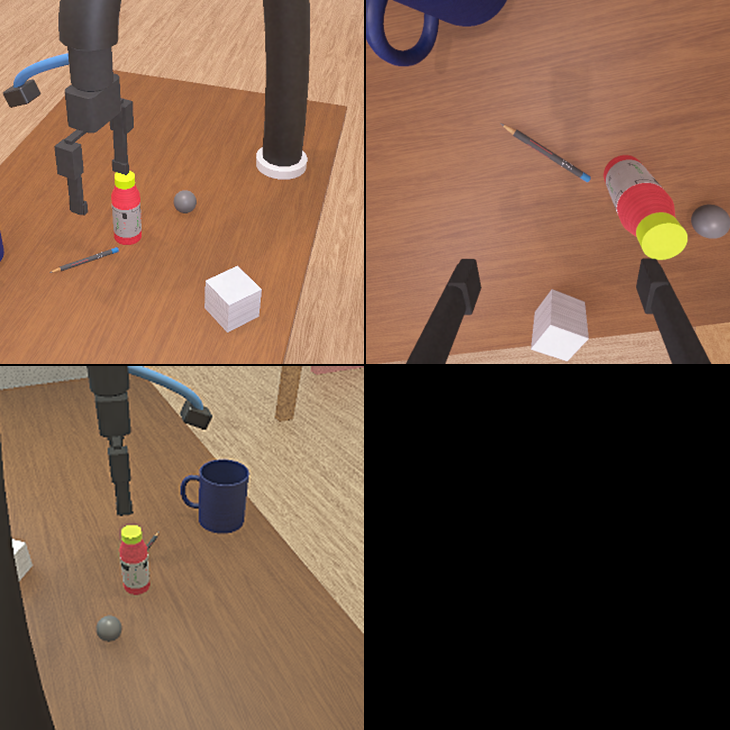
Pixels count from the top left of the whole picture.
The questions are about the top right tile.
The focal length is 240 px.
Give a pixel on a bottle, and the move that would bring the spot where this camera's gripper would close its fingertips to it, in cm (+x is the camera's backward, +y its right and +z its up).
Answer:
(643, 207), offset (-2.7, 6.3, 3.6)

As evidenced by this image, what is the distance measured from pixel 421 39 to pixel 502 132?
0.317 feet

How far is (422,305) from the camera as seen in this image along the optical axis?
14.33 inches

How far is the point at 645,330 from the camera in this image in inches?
14.62

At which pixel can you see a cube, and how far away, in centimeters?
[559, 326], 29.6 centimeters

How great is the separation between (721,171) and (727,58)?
0.374 feet

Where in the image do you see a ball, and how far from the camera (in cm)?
(710,221), 24.6 cm

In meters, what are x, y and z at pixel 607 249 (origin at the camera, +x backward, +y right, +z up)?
(-0.308, 0.076, -0.087)

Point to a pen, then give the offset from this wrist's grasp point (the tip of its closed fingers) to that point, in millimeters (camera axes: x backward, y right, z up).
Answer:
(547, 152), offset (-105, -7, 84)

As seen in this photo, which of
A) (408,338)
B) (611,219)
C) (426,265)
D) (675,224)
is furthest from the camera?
(408,338)

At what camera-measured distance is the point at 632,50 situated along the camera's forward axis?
213mm

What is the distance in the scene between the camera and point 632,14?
202 millimetres

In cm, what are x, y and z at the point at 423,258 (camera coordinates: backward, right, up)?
(-32.5, -16.1, -9.9)

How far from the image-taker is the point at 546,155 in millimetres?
250

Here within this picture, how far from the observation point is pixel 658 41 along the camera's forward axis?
8.21 inches

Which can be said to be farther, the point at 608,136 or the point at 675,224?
the point at 608,136

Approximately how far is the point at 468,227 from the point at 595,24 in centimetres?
25.2

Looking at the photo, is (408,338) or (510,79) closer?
(510,79)

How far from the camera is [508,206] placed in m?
0.287

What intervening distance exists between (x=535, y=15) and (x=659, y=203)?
18.3 cm

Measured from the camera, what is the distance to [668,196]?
180mm
